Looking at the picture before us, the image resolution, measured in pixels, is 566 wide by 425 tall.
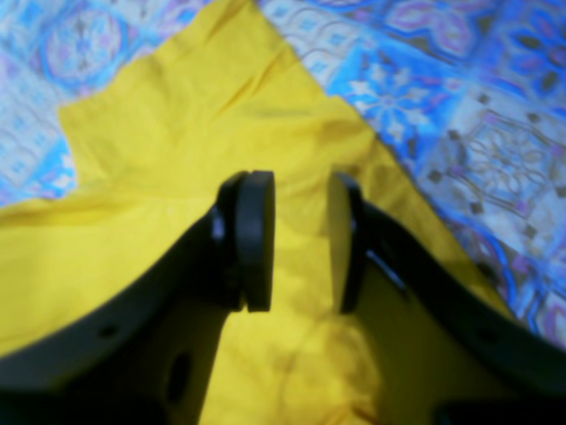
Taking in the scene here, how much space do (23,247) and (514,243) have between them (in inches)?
13.84

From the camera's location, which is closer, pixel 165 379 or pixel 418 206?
pixel 165 379

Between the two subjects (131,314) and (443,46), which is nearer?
(131,314)

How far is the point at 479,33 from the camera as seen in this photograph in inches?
9.30

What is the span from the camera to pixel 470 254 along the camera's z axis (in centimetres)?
20.4

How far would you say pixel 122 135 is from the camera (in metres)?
0.267

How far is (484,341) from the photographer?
5.3 cm

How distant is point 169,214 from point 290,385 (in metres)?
0.144

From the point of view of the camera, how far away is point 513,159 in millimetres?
213

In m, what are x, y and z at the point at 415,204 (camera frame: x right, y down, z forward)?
(0.089, -0.005, 0.217)

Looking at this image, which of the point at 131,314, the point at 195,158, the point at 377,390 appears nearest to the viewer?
the point at 131,314

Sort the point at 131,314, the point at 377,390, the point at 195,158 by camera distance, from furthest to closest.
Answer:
the point at 195,158 > the point at 377,390 > the point at 131,314

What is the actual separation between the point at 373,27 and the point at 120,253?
256 mm

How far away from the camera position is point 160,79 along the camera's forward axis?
274 millimetres

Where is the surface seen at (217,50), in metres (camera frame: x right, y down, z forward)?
(-0.053, -0.132, 0.271)

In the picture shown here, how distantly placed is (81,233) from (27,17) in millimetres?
227

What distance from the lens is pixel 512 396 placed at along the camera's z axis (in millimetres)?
44

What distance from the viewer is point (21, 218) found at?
265 mm

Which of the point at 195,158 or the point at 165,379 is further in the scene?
the point at 195,158

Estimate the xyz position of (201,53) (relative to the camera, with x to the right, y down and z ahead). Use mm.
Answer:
(-66, -131, 273)

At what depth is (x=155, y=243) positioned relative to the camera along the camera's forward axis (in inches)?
9.52

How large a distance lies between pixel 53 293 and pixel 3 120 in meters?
0.163

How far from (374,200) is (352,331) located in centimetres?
8.7
